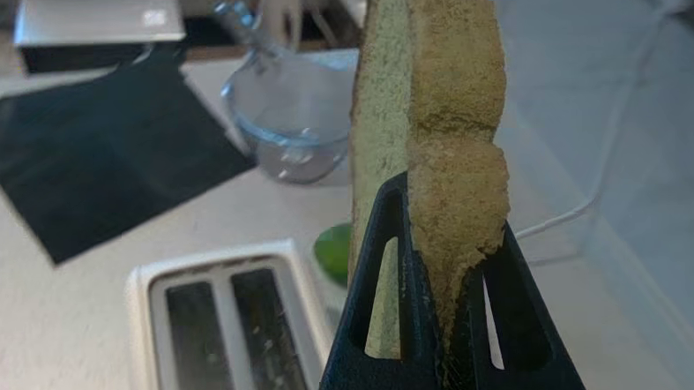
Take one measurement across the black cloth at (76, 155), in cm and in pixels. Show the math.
True span ~ 25.7 cm
Edge pixels: (4, 192), (195, 96)
Span in pixels = sqrt((195 - 4)**2 + (192 - 96)**2) = 214 px
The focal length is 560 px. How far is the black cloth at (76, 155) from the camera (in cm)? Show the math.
Depth = focal length * true span / span in pixels = 560 * 25.7 / 214 = 67.3 cm
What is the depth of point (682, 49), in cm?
52.3
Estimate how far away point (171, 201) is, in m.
0.635
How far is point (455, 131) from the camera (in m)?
0.095
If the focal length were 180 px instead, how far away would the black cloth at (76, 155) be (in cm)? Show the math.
Depth = focal length * true span / span in pixels = 180 * 25.7 / 214 = 21.6 cm
